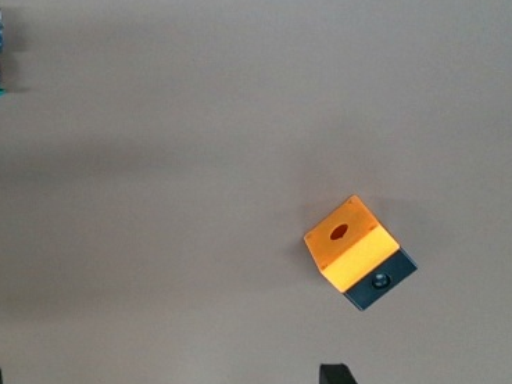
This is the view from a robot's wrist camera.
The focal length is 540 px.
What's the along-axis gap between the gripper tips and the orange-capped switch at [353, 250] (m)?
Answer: 0.334
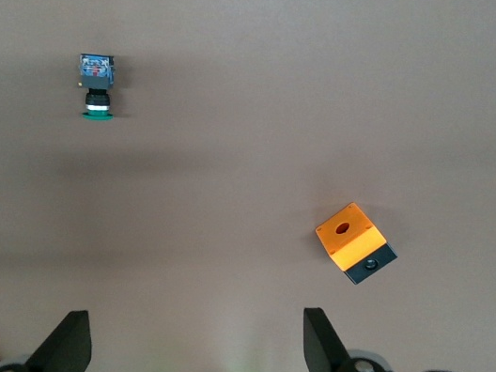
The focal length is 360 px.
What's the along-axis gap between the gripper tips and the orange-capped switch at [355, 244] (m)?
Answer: 0.312
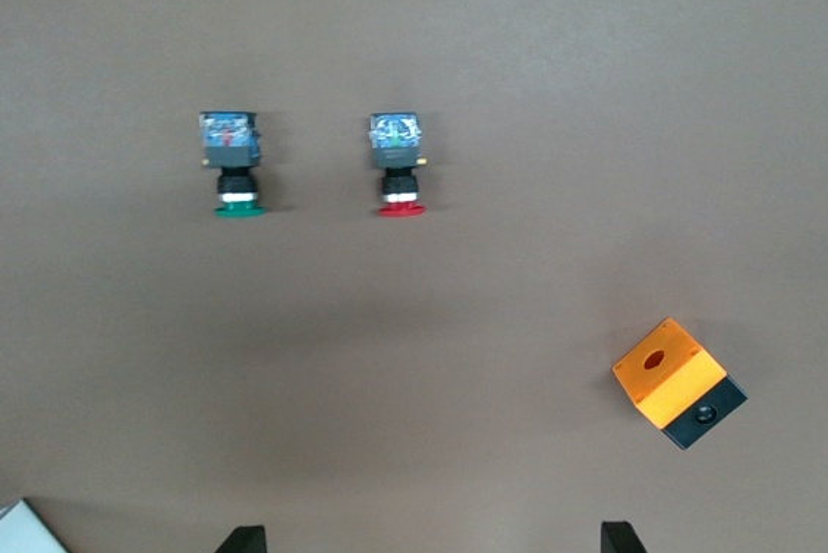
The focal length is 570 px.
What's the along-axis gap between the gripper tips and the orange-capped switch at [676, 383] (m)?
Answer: 0.293
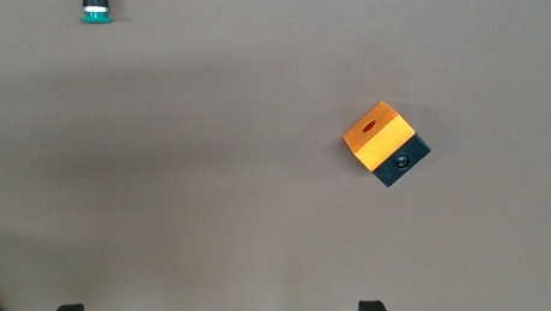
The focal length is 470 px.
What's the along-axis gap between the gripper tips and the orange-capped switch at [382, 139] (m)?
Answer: 0.399
